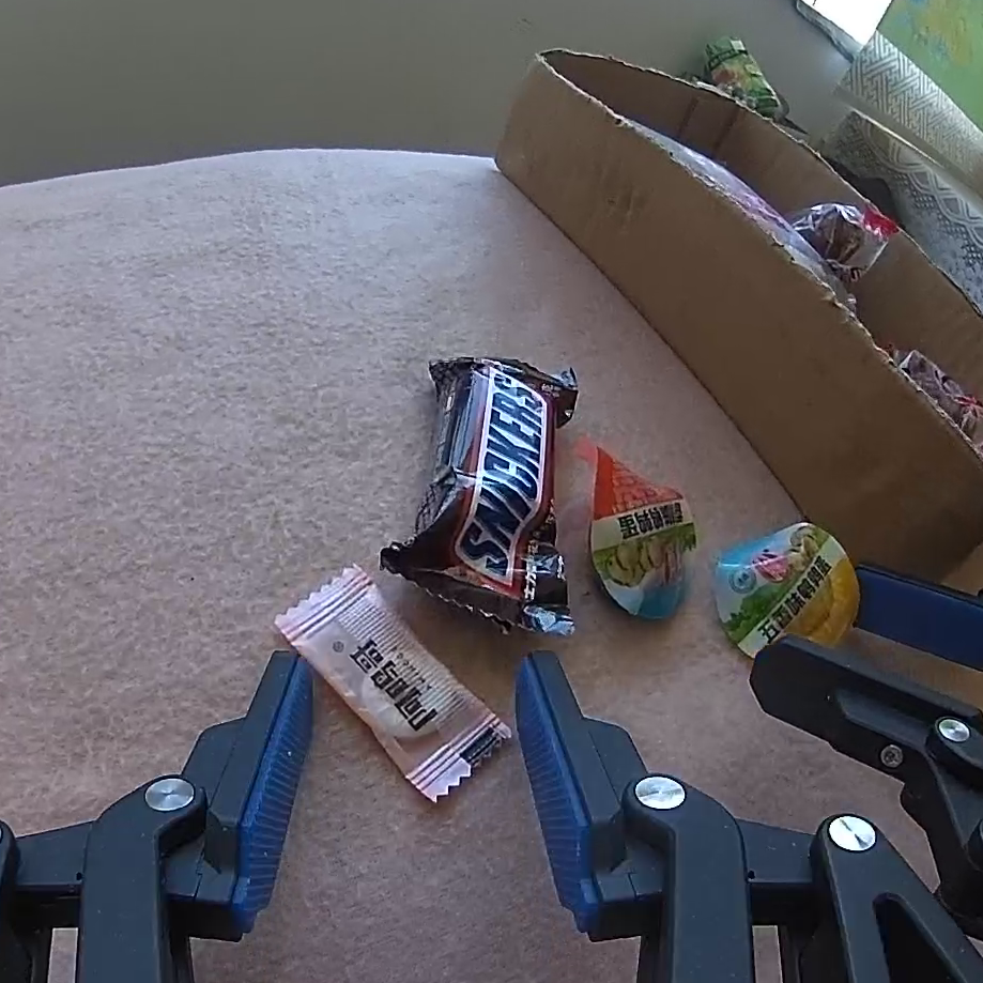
<question>In the camera's frame, what displacement brings the pink-white candy seen at [396, 689] to where the red-topped egg pack seen at [642, 539] is? Give left/right, up/down and forward/back.
A) 2.2 inches left, 1.1 inches up, 0.6 inches forward
B) 2.2 inches right, 1.1 inches up, 0.6 inches forward
C) 2.2 inches left, 1.1 inches down, 0.6 inches forward
D) 2.2 inches right, 1.1 inches down, 0.6 inches forward</question>
<answer>B)</answer>
<question>Image-space vertical direction needed to move the cardboard box seen at [695, 261] onto the pink-white candy: up or down?
A) down
B) up</question>
<answer>A)</answer>
<question>Tell me the move, in the camera's own directions (left/right, up/down, forward/back), that brings the red-topped egg pack seen at [642, 539] to where the yellow egg pack seen at [786, 587] is.
A) 1.7 inches right, 0.5 inches down, 0.3 inches forward
B) 1.7 inches left, 0.5 inches down, 0.3 inches forward</question>
<answer>A)</answer>
<question>From the viewpoint of the camera, is the pink-white candy to the right or left of the green snack bag seen at [743, 74]?
A) right
B) left</question>
<answer>B)</answer>
<question>Someone wants to drag the cardboard box seen at [695, 261] to the pink-white candy. Do they drag it right or left in the picture?
A) left
B) right</question>
<answer>A)</answer>
